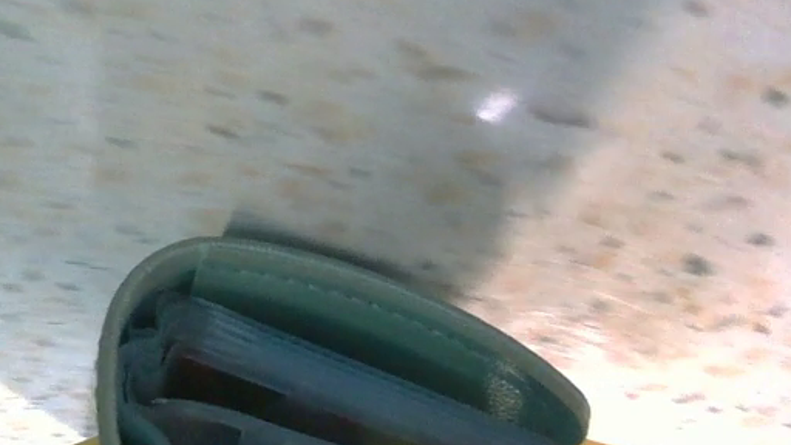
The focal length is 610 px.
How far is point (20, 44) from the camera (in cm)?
6.7
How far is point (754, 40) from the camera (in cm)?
5.6
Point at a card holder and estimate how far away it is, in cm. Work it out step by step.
Position in the image: (343, 317)
Opposite edges: (98, 424), (587, 424)
Size in the image = 587 - 98 = 489 px
Real size ≈ 6.6 cm
Depth = focal length * real size / size in the image = 610 * 6.6 / 489 = 8.2 cm
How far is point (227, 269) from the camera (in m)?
0.08
